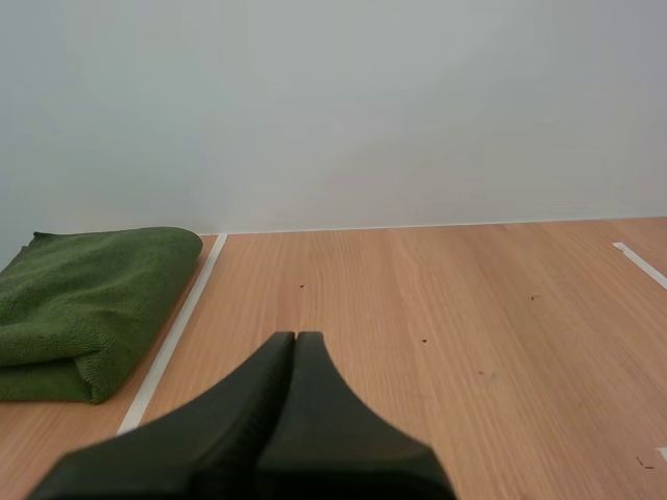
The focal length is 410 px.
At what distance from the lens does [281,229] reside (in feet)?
1.630

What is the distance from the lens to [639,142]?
17.32 inches

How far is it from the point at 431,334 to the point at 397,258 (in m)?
0.120

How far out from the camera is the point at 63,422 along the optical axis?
27.1cm

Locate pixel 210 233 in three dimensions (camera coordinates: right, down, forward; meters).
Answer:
(-0.162, -0.017, 0.500)

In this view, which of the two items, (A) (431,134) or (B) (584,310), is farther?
(A) (431,134)

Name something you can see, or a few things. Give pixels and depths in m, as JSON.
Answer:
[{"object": "towel", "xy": [89, 302], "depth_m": 0.310}]

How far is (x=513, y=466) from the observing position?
230 mm

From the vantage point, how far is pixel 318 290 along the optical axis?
0.389m

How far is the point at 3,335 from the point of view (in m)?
0.276

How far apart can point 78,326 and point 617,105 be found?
53.2 centimetres

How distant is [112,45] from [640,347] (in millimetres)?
528

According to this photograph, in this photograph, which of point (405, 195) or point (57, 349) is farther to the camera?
point (405, 195)

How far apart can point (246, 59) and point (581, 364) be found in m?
0.392

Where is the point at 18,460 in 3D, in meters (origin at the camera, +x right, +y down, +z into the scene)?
(-0.199, 0.132, 0.249)

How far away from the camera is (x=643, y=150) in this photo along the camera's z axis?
445mm

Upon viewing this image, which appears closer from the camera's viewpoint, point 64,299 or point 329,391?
point 329,391

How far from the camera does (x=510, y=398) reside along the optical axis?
271 millimetres
